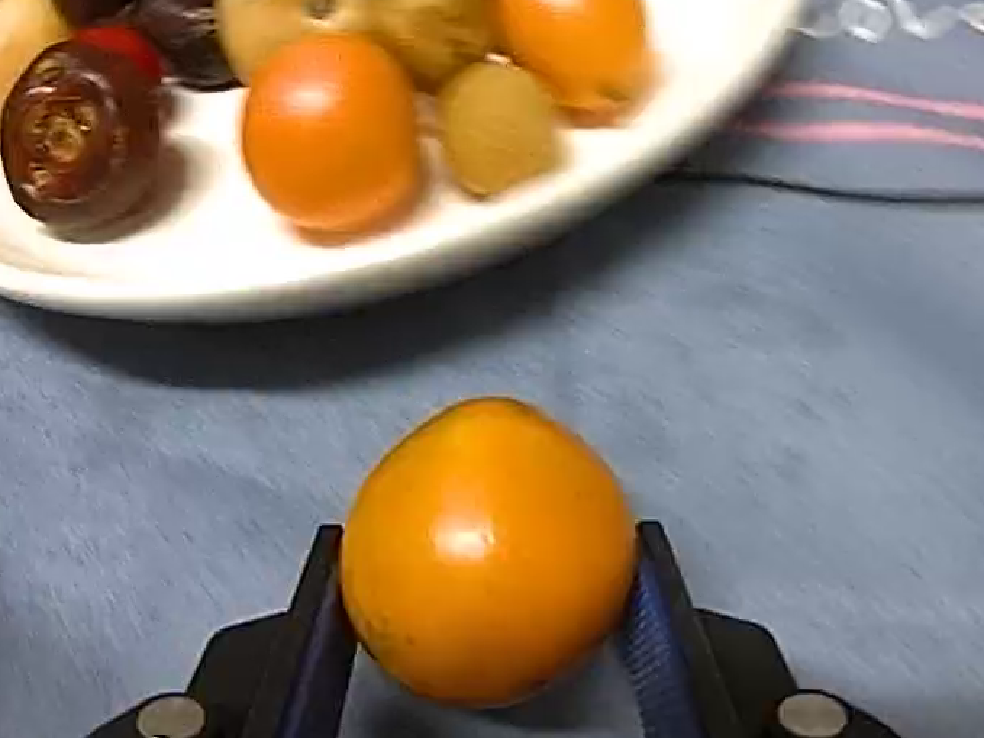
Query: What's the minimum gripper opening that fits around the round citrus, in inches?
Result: 1.5 inches
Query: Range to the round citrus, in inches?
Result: About 3.9 inches from the camera.
